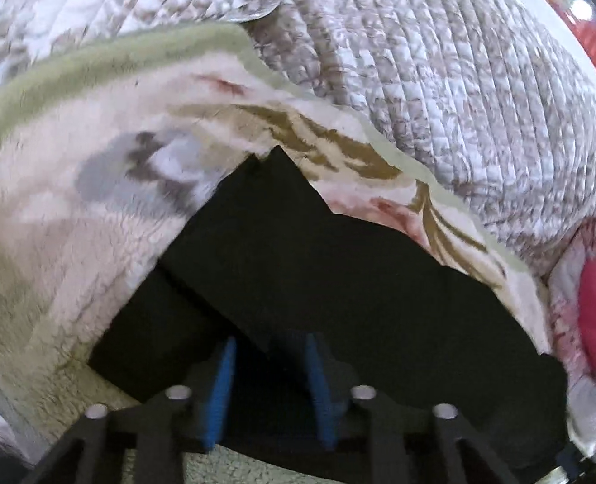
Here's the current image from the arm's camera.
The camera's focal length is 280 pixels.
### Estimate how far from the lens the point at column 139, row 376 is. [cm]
8.4

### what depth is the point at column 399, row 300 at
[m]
0.192

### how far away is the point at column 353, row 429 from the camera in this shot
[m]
0.063

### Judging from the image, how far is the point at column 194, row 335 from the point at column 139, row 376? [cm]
2.9

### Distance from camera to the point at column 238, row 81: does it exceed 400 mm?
Nope

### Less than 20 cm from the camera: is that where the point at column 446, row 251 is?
Nope

